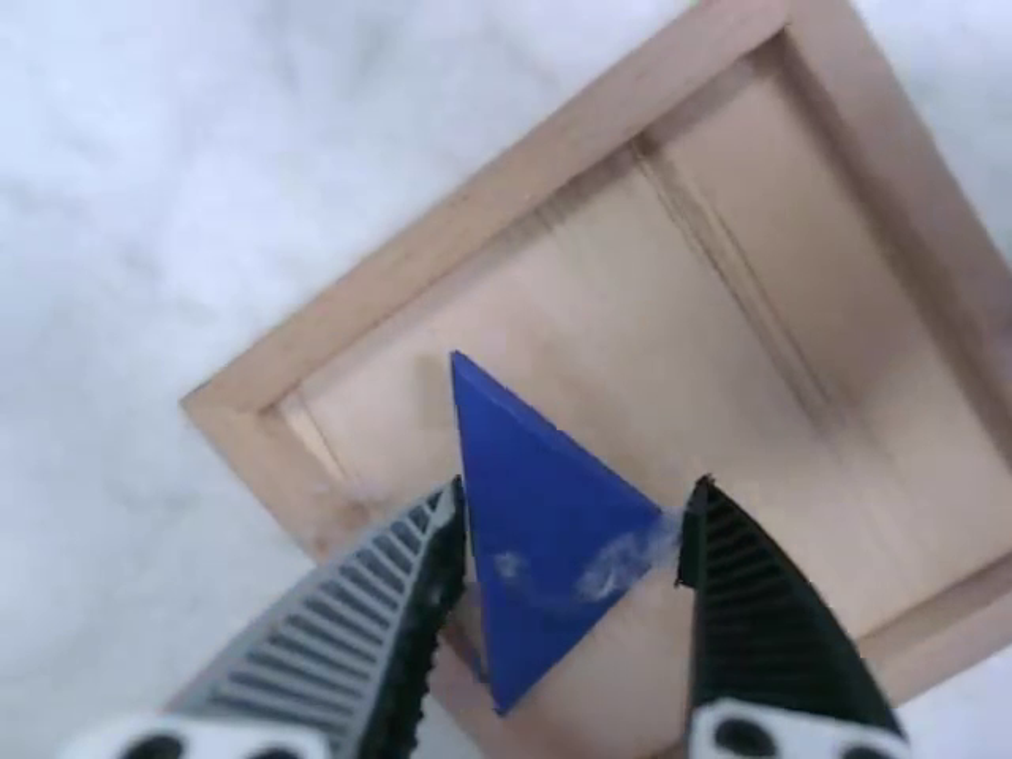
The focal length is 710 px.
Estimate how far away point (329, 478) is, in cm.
13.7
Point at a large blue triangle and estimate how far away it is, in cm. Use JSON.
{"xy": [546, 505], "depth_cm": 12.0}
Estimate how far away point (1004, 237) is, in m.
0.120
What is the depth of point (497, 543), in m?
0.122
